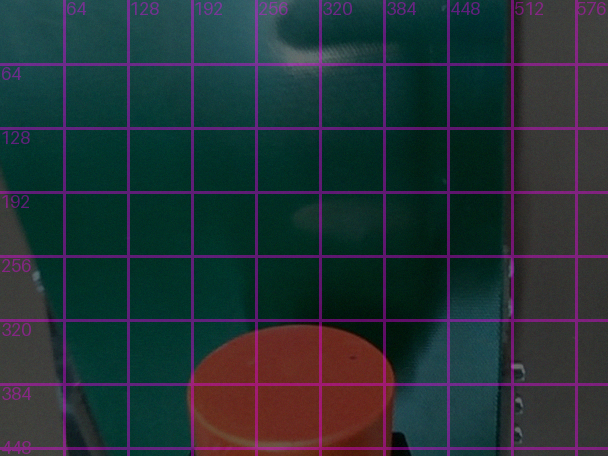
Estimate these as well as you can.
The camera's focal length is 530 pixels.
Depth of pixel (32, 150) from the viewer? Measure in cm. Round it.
Around 16 cm.
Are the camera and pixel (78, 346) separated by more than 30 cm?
No.
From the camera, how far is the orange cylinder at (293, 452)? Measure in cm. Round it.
Around 10 cm.
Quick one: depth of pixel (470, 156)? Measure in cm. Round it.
Around 14 cm.
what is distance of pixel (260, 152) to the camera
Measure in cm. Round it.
Around 15 cm.
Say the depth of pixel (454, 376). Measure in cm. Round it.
Around 17 cm.
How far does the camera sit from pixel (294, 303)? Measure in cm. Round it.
Around 17 cm.
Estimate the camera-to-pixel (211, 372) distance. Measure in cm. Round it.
Around 12 cm.
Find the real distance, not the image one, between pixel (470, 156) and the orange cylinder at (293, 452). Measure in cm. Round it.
Around 9 cm.
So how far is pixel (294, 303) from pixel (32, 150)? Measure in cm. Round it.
Around 9 cm.
